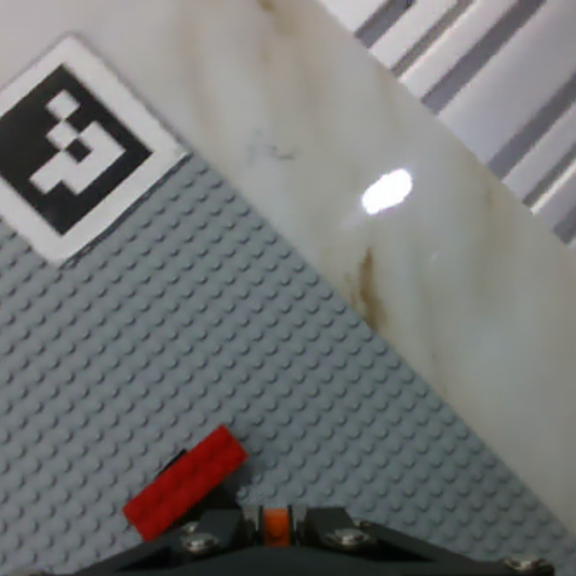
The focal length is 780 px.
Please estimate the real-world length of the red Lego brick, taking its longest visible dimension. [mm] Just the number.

48

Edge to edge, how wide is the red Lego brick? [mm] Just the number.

16

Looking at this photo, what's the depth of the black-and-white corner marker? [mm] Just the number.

310

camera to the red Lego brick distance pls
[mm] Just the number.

294

